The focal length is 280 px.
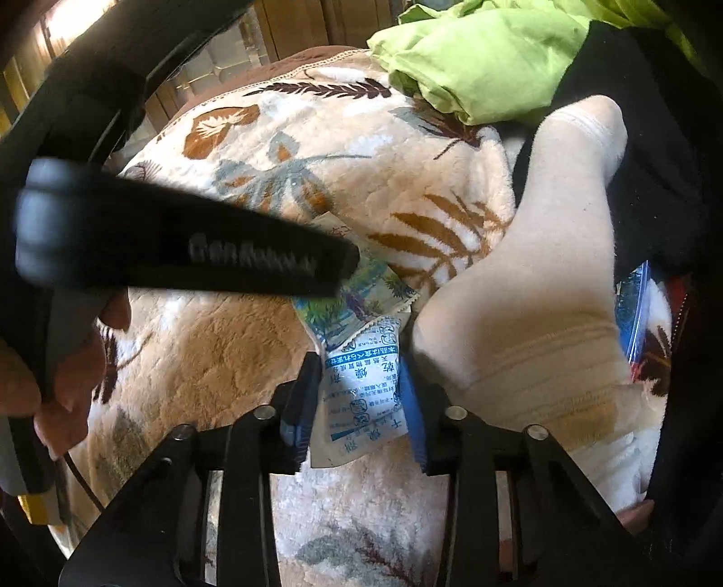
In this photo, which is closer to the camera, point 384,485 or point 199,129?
point 384,485

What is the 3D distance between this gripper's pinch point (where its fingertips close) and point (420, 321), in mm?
38

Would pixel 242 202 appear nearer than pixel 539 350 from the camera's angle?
No

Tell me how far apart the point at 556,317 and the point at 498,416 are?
4.6 cm

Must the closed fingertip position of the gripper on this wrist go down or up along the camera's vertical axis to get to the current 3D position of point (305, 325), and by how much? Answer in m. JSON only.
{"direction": "up", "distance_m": 0.023}

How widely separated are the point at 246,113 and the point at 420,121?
0.200 m

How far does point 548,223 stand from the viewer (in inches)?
4.04

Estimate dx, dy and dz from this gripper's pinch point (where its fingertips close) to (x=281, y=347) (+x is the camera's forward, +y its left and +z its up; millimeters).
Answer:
(15, 42, 9)

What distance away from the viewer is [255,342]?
0.480 feet

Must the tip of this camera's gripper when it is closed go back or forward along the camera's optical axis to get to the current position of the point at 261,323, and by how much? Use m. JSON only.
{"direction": "forward", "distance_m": 0.021}

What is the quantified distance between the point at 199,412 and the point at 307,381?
0.288ft

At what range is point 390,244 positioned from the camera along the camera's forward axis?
0.164 m

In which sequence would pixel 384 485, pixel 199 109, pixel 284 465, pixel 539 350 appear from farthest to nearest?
pixel 199 109 > pixel 384 485 > pixel 539 350 > pixel 284 465

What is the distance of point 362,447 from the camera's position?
0.106m

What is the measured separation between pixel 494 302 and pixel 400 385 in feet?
0.173

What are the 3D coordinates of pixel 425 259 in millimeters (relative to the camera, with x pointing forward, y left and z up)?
(157, -39, 21)

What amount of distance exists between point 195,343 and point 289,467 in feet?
0.381

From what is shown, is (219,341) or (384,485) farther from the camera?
(219,341)

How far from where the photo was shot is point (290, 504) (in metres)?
0.107

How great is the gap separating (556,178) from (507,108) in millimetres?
90

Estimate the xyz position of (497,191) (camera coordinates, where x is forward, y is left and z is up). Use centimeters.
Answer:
(15.3, -8.9, 6.7)

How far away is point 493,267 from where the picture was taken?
0.118 metres

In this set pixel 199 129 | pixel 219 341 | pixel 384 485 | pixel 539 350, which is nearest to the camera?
pixel 539 350

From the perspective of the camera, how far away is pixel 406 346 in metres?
0.136

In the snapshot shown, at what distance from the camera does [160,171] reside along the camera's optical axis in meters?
0.250

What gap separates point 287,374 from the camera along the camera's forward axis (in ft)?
0.450

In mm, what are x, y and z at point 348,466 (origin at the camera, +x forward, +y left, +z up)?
(117, 5, -83)
